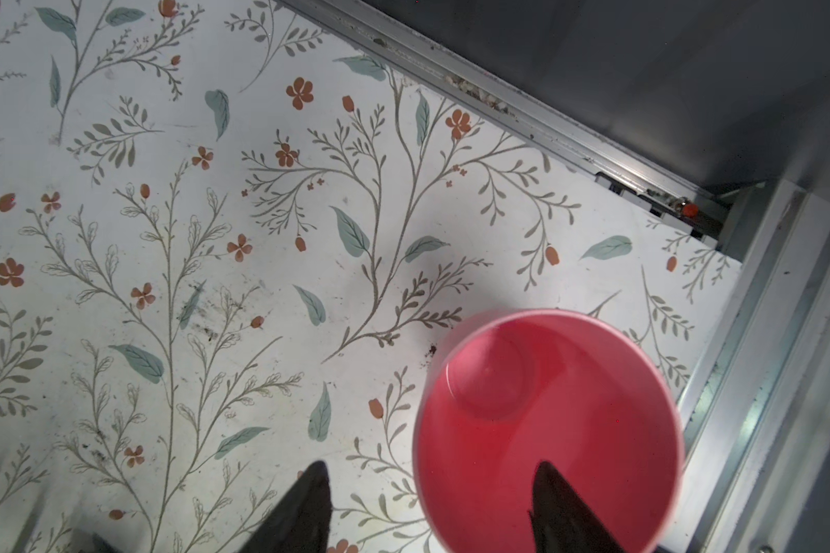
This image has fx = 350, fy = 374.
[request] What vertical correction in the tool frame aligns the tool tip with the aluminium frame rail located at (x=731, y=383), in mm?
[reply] 55mm down
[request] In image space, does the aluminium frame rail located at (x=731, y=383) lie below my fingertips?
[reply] no
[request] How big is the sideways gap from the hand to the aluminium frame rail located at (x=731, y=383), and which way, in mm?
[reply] 179mm right
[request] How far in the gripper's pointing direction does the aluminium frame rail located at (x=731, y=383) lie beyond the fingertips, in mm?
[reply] 94mm
